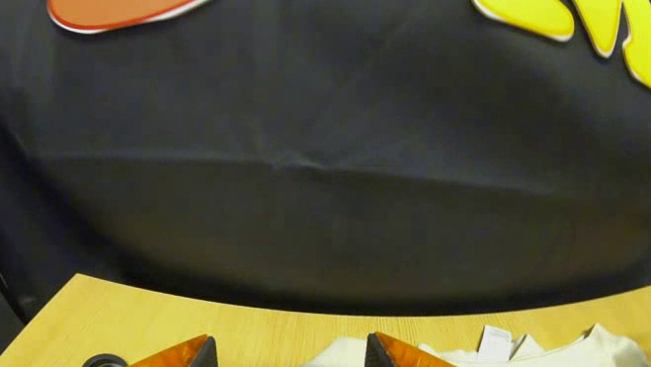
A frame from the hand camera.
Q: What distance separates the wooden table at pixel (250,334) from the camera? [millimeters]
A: The wooden table at pixel (250,334) sits about 258 mm away.
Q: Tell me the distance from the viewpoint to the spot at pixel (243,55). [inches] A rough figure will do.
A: Roughly 9 in from the viewpoint.
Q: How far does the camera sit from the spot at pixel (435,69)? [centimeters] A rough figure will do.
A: Maybe 22 cm.
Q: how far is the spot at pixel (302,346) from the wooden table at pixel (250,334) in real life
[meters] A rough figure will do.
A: Somewhere around 0.05 m.
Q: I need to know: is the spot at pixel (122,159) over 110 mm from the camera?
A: yes
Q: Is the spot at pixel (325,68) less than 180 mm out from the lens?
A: no
